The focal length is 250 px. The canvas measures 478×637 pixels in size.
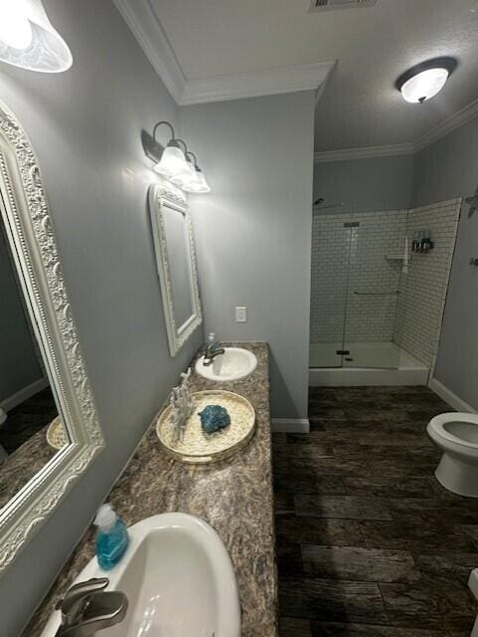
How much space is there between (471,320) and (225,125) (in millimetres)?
2485

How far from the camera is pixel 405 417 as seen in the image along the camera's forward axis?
2264 mm

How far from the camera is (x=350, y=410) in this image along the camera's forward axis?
238 cm

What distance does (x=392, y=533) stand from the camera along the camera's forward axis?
1.37m

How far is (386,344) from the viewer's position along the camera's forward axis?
3.30 metres

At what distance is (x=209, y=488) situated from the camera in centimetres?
80

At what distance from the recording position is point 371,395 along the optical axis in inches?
103

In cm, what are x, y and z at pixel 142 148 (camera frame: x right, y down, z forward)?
(-42, -74, 108)

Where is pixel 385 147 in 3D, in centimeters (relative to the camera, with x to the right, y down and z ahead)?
(161, -187, 274)

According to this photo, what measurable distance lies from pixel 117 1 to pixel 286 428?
101 inches

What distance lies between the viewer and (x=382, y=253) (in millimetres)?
3090

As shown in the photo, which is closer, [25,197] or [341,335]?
[25,197]

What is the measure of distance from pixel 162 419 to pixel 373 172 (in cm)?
338

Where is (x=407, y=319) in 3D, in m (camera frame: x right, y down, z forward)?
(2.05, 0.02, 3.02)

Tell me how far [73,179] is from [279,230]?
1255mm

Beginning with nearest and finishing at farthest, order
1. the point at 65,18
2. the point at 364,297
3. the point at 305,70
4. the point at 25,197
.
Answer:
the point at 25,197 < the point at 65,18 < the point at 305,70 < the point at 364,297

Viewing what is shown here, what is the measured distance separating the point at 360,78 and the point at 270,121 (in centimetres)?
60

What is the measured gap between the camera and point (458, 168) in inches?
87.5

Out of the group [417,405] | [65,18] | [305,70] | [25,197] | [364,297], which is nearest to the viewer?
[25,197]

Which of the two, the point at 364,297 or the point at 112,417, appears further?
the point at 364,297

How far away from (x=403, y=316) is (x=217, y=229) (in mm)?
2651

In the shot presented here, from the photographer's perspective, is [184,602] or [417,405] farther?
[417,405]

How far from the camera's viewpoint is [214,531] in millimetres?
664
